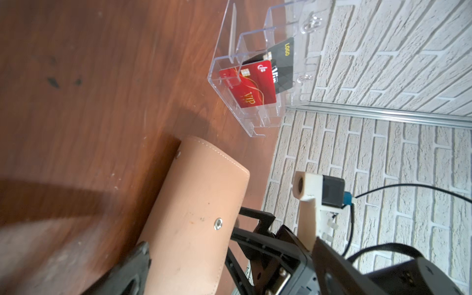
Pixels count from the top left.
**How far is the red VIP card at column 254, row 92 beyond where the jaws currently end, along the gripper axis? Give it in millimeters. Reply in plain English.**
To be level with the red VIP card at column 254, row 92, the gripper must still advance 156 mm.

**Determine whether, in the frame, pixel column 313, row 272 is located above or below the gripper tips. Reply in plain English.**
In the frame, pixel column 313, row 272 is below the gripper tips.

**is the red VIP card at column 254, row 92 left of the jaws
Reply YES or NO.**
NO

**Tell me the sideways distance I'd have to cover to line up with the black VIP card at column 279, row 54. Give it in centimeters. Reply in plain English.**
The side offset from the fingertips to the black VIP card at column 279, row 54 works out to 4.9 cm to the right.

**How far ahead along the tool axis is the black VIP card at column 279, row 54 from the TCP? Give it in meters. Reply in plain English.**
Looking down the gripper's axis, the fingertips are behind the black VIP card at column 279, row 54 by 0.132 m.

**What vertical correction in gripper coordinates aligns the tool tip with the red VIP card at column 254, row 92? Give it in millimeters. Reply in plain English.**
The gripper's vertical error to the red VIP card at column 254, row 92, expressed in its own frame, is 56 mm up.

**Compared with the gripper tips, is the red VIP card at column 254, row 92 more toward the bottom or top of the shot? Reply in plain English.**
The red VIP card at column 254, row 92 is nearer the top of the shot than the gripper tips.

